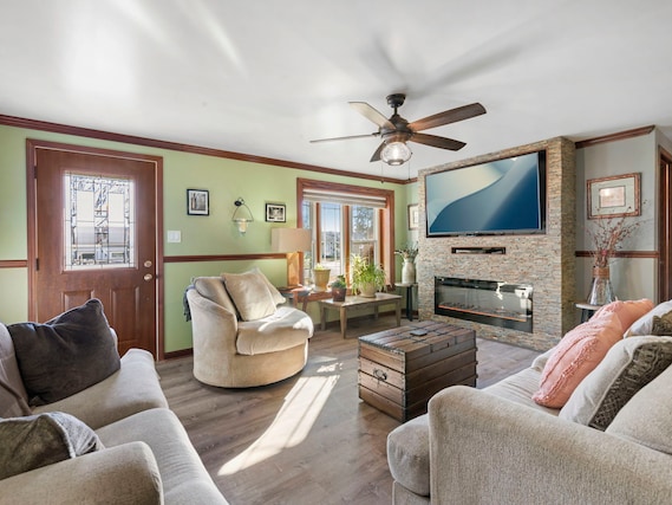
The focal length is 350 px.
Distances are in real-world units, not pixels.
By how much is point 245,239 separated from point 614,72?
3.59 meters

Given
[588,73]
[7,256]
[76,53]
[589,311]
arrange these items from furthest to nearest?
[589,311] → [7,256] → [588,73] → [76,53]

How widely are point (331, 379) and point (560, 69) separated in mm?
2812

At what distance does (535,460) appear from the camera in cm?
91

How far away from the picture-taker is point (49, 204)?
9.95 ft

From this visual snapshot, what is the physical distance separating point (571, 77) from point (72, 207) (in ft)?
13.6

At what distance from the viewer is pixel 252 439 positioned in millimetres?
2093

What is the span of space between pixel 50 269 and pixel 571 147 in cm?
527

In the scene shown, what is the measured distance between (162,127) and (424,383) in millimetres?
3086

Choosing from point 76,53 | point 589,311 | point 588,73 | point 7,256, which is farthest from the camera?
point 589,311

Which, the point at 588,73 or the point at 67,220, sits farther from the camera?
the point at 67,220

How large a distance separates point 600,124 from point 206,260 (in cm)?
418

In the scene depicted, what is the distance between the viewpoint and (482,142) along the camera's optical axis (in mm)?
3776

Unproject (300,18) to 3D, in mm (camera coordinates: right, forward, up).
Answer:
(-176, 1701, 1151)

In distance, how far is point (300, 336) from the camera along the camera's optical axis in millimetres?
3019

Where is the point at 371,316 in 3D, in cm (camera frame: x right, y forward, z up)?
(55, 538, -99)

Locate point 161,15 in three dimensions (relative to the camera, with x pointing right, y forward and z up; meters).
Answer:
(-0.84, 1.64, 1.13)

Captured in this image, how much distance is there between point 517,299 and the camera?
406 centimetres

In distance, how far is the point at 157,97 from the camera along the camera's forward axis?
2528 millimetres

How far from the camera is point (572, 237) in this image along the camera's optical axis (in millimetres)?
3808

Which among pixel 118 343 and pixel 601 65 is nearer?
pixel 601 65

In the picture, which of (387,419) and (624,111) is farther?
(624,111)

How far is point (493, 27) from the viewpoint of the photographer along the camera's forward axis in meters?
1.78
